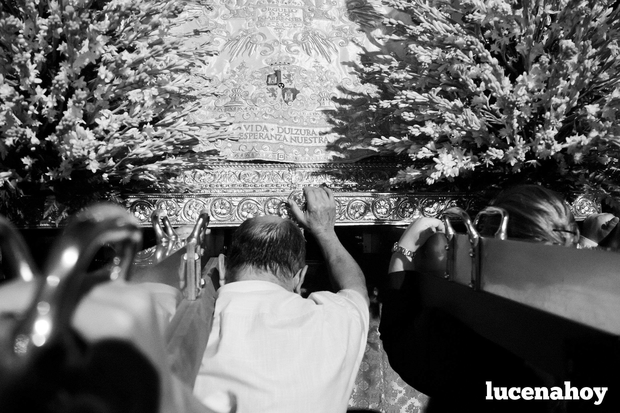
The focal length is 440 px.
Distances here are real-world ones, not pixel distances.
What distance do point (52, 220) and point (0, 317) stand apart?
3.44 ft

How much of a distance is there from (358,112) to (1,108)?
1019mm

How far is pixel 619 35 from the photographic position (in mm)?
1254

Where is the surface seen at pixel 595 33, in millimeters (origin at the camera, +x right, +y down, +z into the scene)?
(810, -491, 1257)

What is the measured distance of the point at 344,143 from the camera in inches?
59.1

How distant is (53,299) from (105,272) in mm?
107

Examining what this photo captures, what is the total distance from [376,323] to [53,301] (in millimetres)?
1399

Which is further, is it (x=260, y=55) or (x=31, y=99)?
(x=260, y=55)

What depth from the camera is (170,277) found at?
1.00m

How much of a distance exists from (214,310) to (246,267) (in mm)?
160

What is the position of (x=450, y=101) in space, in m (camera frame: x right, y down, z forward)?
(0.45, -0.33, 1.41)

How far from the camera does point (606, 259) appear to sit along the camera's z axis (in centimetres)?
71

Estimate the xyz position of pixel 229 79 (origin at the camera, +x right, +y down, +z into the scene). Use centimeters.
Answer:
(-27, -43, 150)

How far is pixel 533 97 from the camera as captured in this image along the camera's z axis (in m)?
1.28

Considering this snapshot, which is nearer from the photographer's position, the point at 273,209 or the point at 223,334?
the point at 223,334

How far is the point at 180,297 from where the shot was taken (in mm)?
958

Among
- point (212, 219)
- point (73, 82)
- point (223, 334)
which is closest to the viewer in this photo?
point (223, 334)

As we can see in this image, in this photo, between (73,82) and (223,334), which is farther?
(73,82)

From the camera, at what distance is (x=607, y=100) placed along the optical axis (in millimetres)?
1271

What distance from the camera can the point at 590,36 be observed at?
1.26 m

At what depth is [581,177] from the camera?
1430mm

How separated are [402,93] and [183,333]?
0.96m

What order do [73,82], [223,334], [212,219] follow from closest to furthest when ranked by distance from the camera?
[223,334]
[73,82]
[212,219]
